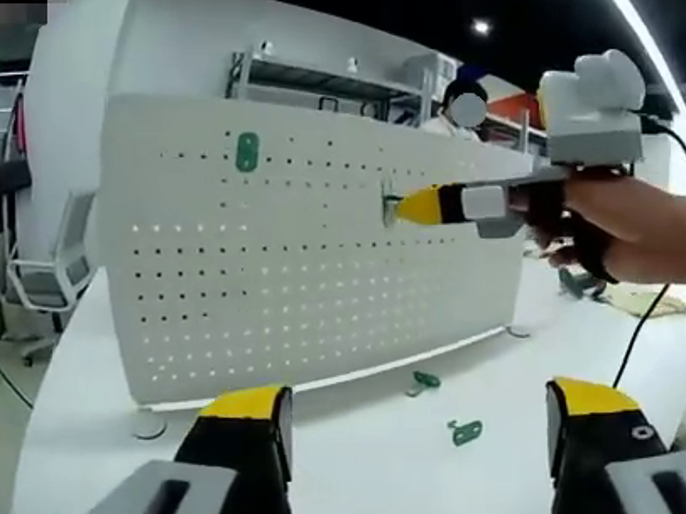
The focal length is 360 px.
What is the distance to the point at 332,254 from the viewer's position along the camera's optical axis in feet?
1.527

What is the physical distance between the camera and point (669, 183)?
372.5 centimetres

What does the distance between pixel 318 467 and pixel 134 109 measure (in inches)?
16.50

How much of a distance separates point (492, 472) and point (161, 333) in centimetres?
39.7

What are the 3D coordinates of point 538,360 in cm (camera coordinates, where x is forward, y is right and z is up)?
(54.8, 33.5, -19.5)

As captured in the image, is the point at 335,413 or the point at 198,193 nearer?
the point at 198,193

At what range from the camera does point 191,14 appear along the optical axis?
2.184 meters

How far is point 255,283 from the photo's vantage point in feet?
1.396

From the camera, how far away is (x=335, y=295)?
18.96 inches

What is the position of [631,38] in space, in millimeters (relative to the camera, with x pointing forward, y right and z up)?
(2447, 3138, 2443)

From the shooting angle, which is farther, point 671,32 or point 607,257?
point 671,32

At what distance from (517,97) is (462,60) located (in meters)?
1.140

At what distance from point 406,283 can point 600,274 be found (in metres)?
0.345

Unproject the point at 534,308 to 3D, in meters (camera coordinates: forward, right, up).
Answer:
(0.812, 0.481, -0.142)

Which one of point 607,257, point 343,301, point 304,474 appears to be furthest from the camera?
point 343,301

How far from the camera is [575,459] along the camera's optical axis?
61mm

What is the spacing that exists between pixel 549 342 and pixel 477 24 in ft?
12.308

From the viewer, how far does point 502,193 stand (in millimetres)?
198

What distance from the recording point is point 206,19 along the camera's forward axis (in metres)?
2.256

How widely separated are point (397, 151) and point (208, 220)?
0.270 m

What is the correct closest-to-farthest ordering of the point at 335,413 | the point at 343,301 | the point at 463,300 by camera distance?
the point at 335,413 → the point at 343,301 → the point at 463,300

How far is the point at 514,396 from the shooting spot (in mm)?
449

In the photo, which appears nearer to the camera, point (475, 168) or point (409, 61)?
point (475, 168)
